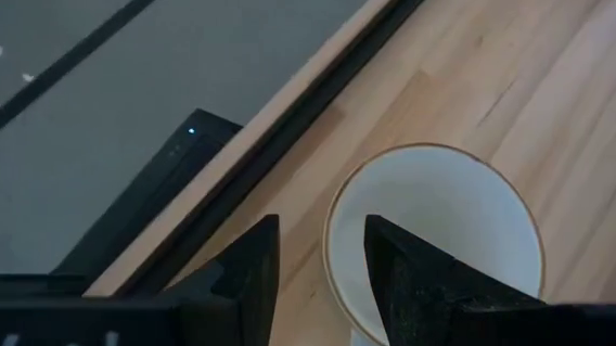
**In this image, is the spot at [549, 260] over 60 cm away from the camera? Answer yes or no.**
No

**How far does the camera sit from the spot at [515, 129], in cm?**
Around 30.2 cm.

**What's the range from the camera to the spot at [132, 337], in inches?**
It's 1.4 in away.

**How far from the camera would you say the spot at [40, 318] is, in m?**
The camera is 0.033 m from the spot at [40, 318].

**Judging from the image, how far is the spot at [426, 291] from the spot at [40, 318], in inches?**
Looks like 2.4 in.

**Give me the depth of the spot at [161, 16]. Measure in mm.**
Roughly 1338 mm from the viewpoint.

